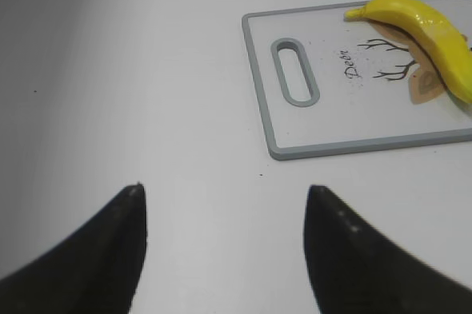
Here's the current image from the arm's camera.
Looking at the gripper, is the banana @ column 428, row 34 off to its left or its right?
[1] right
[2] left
[1]
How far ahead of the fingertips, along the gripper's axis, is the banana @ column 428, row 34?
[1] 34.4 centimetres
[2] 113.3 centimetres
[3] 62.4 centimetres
[1]
